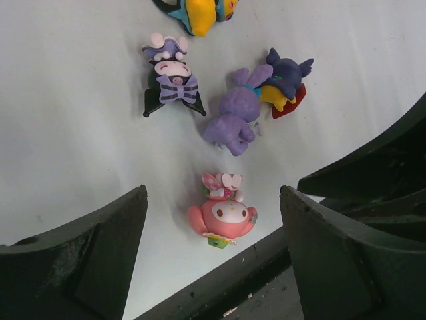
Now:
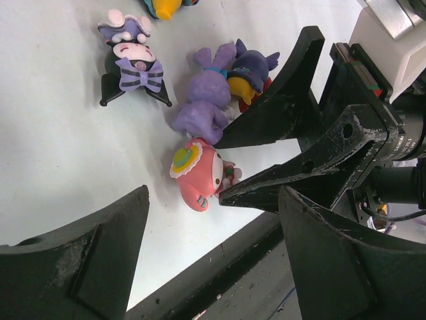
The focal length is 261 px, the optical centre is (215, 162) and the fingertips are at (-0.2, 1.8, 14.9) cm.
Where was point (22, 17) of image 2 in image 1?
[83, 45]
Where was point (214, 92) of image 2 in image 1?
[243, 107]
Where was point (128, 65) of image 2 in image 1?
[167, 81]
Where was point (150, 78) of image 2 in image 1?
[186, 91]
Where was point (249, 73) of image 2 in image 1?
[281, 81]
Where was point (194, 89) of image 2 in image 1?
[225, 102]
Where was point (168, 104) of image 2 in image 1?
[203, 113]
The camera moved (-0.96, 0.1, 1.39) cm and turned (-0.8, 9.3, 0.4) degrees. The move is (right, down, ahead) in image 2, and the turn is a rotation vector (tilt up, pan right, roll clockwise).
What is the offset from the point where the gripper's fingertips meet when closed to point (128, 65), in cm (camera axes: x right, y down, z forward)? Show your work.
In image 1: (167, 81)
Lens distortion: small
Corrected for the turn = (167, 81) rotated by (0.8, -9.3, -0.4) degrees = (120, 74)
Shift in y = 74 − 65 = 9 px, too small to triangulate
Depth ≈ 16.3 cm
Right of the camera = (x − centre x) × depth ÷ focal length = (128 − 215) × 16.3 ÷ 261 = -5.4 cm
Down from the camera = (y − centre y) × depth ÷ focal length = (65 − 162) × 16.3 ÷ 261 = -6.1 cm
Offset = (right, down, depth) − fingertips = (-5.4, -6.1, 16.3) − (-0.2, 1.8, 14.9) = (-5.2, -7.9, 1.4) cm
Would closing now pinch that exact spot? no
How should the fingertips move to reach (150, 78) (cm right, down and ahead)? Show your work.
In image 1: (186, 91)
Lens distortion: small
Corrected for the turn = (186, 91) rotated by (0.8, -9.3, -0.4) degrees = (141, 85)
Shift in x = 141 − 150 = -9 px, too small to triangulate
Depth ≈ 17.3 cm
Right of the camera = (x − centre x) × depth ÷ focal length = (150 − 215) × 17.3 ÷ 261 = -4.3 cm
Down from the camera = (y − centre y) × depth ÷ focal length = (78 − 162) × 17.3 ÷ 261 = -5.6 cm
Offset = (right, down, depth) − fingertips = (-4.3, -5.6, 17.3) − (-0.2, 1.8, 14.9) = (-4.1, -7.4, 2.4) cm
Would closing now pinch that exact spot? no
